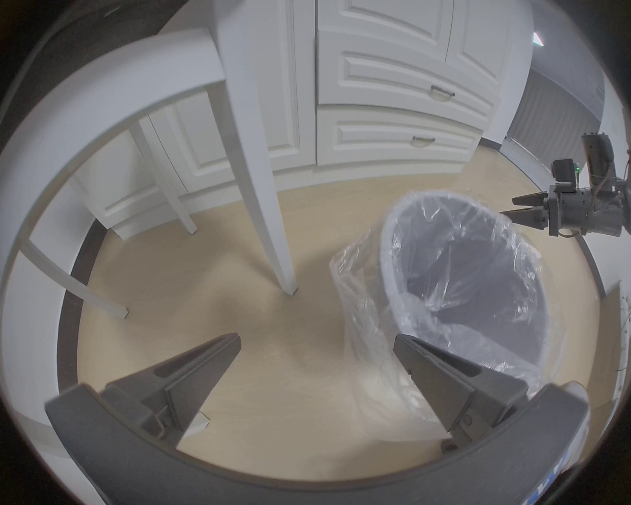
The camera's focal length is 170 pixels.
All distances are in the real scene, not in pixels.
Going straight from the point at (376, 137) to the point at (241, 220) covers 488 mm.
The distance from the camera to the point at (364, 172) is 570 mm.
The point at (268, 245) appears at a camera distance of 208 mm.
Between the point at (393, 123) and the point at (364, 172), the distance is 197 mm.
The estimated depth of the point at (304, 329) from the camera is 315 mm.
